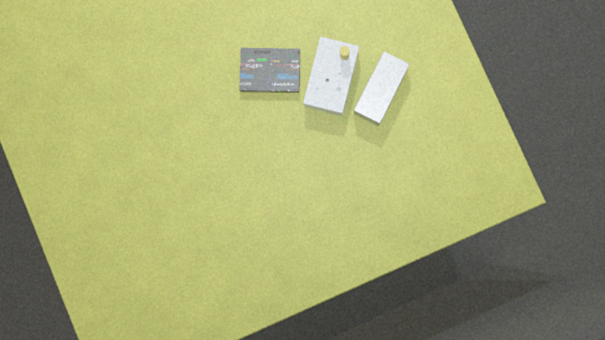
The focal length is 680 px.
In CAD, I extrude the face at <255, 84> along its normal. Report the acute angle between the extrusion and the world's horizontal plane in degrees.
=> 90 degrees
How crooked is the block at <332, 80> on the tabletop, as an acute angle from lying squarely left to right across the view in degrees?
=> 76 degrees
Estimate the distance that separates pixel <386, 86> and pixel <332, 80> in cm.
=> 10 cm
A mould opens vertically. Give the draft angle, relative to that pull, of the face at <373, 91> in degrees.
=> 90 degrees
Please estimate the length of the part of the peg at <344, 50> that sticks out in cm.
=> 3 cm
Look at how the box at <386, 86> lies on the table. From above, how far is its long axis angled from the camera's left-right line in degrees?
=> 63 degrees
